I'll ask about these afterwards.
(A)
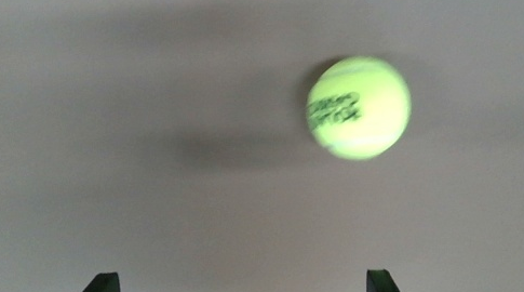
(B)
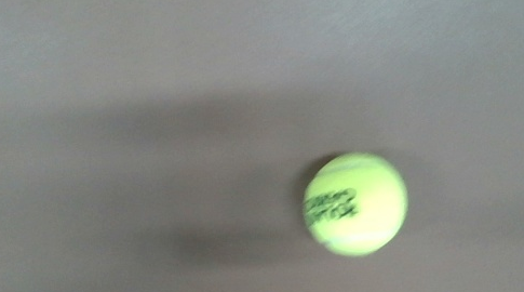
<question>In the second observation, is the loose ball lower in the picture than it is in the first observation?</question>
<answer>Yes</answer>
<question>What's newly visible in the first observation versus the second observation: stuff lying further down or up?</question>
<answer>Down</answer>
